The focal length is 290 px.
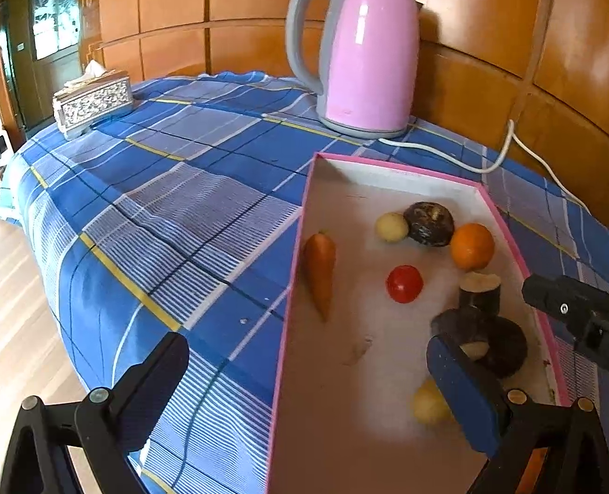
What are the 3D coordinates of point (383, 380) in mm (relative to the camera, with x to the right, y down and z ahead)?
(46, 79, 151)

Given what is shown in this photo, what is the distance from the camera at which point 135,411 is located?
6.1cm

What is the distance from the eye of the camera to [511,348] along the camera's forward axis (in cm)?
14.1

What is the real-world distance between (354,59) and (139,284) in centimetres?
35.1

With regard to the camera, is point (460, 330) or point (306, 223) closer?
point (460, 330)

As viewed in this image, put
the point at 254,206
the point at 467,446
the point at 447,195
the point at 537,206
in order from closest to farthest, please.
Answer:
the point at 467,446, the point at 254,206, the point at 447,195, the point at 537,206

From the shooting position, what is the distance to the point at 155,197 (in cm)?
26.4

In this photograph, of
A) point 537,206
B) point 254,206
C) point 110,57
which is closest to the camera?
point 254,206

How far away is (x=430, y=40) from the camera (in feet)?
1.258

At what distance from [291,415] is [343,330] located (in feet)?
0.206

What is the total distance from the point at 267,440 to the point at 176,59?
3.186ft

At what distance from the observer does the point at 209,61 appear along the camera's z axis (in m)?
0.663

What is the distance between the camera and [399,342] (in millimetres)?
169

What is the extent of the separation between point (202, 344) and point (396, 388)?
12.0 cm

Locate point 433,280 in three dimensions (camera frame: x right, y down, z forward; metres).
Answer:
(0.101, 0.026, 0.207)

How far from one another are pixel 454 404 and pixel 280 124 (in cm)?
41.0

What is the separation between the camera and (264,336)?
6.62 inches

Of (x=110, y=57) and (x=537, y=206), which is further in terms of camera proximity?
(x=110, y=57)

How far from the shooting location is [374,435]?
0.128 metres

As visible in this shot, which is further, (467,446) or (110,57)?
(110,57)

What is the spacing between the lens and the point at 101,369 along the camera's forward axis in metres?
0.182

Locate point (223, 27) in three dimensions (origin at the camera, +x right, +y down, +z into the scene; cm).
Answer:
(-21.2, -57.4, 56.1)
